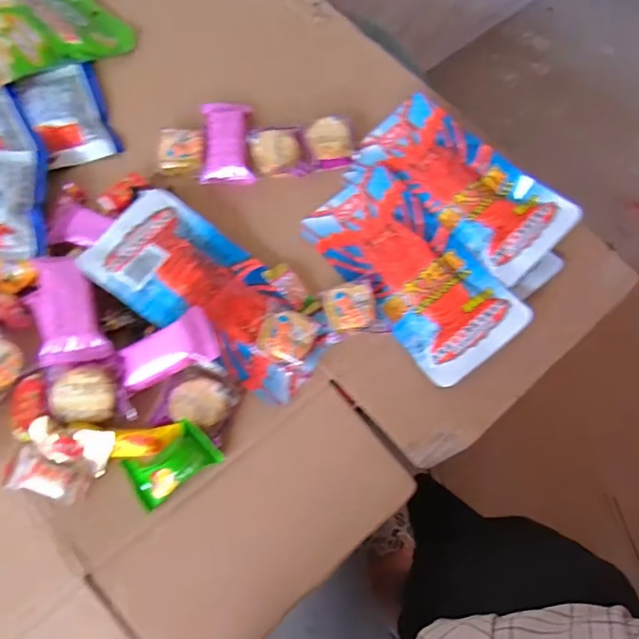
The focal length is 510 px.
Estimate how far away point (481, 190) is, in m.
0.45
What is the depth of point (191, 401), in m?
0.38
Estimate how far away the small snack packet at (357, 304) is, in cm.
42.5
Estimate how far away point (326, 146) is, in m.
0.47
